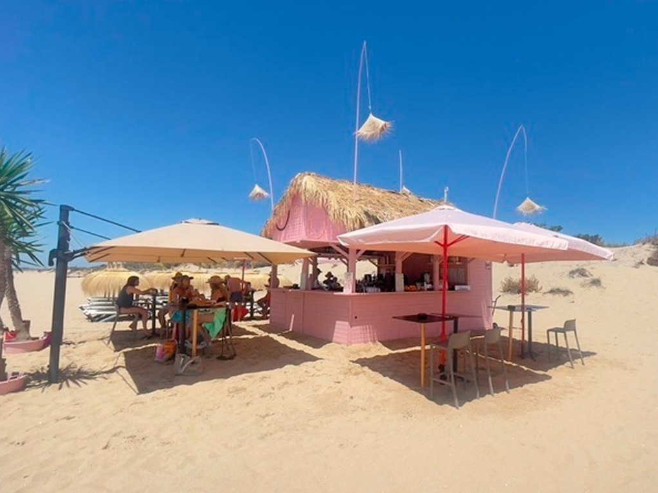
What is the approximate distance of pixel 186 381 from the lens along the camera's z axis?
549 cm

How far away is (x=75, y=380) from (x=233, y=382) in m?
2.30

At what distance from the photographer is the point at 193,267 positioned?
38.8m

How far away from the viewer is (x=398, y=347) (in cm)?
775

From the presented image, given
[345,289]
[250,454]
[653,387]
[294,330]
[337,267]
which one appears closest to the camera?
[250,454]

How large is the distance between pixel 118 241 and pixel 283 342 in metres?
4.04

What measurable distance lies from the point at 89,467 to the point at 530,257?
27.6 ft

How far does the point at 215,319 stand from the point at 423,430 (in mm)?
3845

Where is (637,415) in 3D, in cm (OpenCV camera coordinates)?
(361, 198, 419)

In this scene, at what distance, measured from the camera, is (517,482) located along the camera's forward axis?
286cm

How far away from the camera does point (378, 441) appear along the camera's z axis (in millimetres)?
3578

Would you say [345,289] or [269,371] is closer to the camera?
[269,371]

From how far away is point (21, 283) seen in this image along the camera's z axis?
3252 centimetres

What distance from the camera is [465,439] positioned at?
3572 mm

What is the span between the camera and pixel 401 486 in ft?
9.39

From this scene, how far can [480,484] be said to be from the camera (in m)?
2.86

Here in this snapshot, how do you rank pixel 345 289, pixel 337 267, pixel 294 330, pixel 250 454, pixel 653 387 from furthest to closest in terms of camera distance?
pixel 337 267 → pixel 294 330 → pixel 345 289 → pixel 653 387 → pixel 250 454

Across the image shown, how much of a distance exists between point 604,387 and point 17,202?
883 cm

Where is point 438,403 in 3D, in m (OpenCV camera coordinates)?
(1.35, 1.93, 4.50)

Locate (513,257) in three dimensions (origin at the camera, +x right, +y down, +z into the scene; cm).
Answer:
(424, 25, 834)

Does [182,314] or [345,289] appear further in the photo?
[345,289]

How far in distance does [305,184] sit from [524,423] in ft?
23.6

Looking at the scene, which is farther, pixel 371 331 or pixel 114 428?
pixel 371 331
